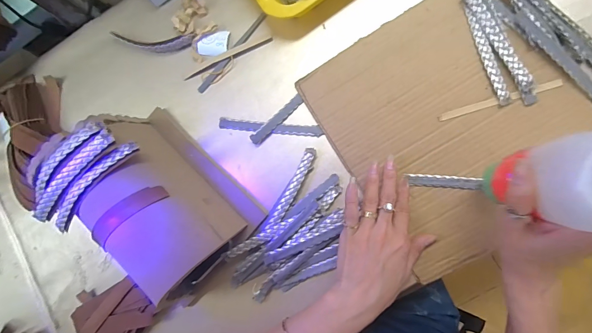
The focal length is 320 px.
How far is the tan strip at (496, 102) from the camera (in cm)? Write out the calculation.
Opposite edges: (438, 118), (562, 81)
Real size ≈ 14.8 cm
Apparent size = √((562 − 438)² + (118 − 81)²) = 129 px
Depth = focal length × real size / apparent size = 320 × 14.8 / 129 = 36.7 cm
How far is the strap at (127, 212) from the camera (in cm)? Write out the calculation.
Opposite edges: (92, 239), (161, 186)
Real size ≈ 8.7 cm
Apparent size = √((161 − 92)² + (239 − 186)²) = 87 px
Depth = focal length × real size / apparent size = 320 × 8.7 / 87 = 32.0 cm
